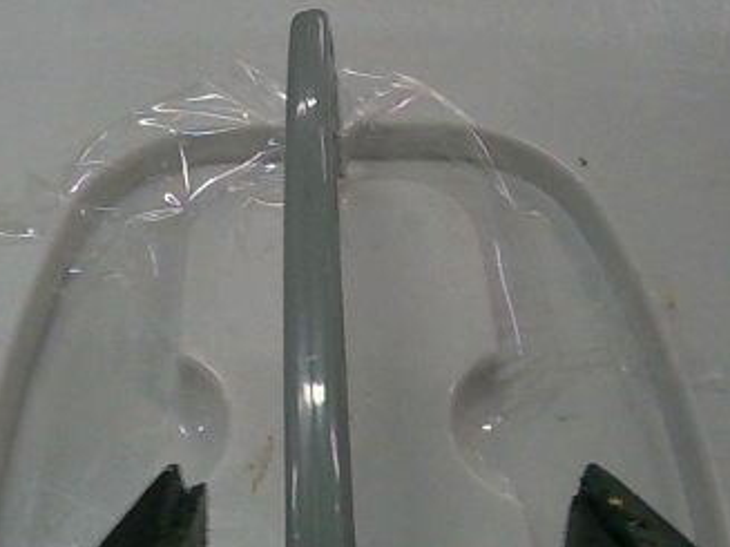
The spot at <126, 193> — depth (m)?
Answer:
0.153 m.
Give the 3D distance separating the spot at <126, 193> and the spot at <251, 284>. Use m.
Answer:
0.030 m.
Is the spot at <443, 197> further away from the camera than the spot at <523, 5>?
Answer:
No.
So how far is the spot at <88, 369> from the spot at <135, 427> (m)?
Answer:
0.013 m.
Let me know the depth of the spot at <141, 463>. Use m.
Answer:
0.119 m.
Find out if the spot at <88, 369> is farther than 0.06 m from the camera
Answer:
Yes.
